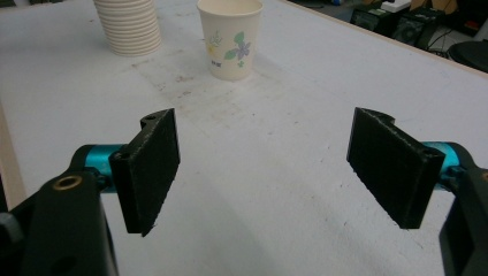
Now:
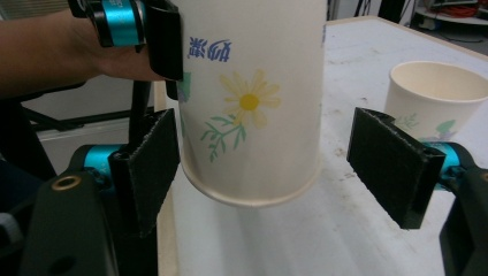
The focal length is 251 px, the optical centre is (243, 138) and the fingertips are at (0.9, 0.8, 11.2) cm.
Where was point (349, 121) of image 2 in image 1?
[190, 57]
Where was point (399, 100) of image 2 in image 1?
[206, 23]
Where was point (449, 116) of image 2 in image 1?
[239, 28]
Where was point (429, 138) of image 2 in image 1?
[234, 51]
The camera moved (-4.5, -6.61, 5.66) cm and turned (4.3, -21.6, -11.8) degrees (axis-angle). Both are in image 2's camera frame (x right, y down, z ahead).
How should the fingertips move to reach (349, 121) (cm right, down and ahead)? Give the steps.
In image 1: (190, 57)
Lens distortion: small
Without the rotation = (190, 57) rotated by (-4.3, 21.6, 11.8) degrees = (301, 78)
Disparity in x = 301 - 349 = -48 px
Pixels from centre = 301 - 243 = 58 px
Depth = (focal length * move right - pixels from centre * move ahead) / disparity = (251 * (-4.5) - 58 * 5.66) / (-48) = (-1129.5 - 328.28) / (-48) = -1457.78 / (-48) = 30.4 cm
Right of the camera = (x - centre x) * depth / focal length = (349 - 243) * 30.4 / 251 = 12.8 cm
Down from the camera = (y - centre y) * depth / focal length = (121 - 138) * 30.4 / 251 = -2.1 cm
From the fingertips = (right, down, depth) - fingertips = (12.8, -2.1, 30.4) - (0.9, 0.8, 11.2) = (11.9, -2.9, 19.2) cm
Between the fingers? no
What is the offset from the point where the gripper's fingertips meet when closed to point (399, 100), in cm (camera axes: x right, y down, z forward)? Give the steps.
In image 1: (206, 23)
Lens distortion: small
Without the rotation = (206, 23) rotated by (-4.3, 21.6, 11.8) degrees = (324, 47)
Disparity in x = 324 - 399 = -75 px
Pixels from centre = 324 - 243 = 81 px
Depth = (focal length * move right - pixels from centre * move ahead) / disparity = (251 * (-4.5) - 81 * 5.66) / (-75) = (-1129.5 - 458.46) / (-75) = -1587.96 / (-75) = 21.2 cm
Right of the camera ≈ 13.4 cm
Down from the camera ≈ -3.2 cm
From the fingertips = (right, down, depth) - fingertips = (13.4, -3.2, 21.2) - (0.9, 0.8, 11.2) = (12.5, -4.0, 10.0) cm
Between the fingers? no
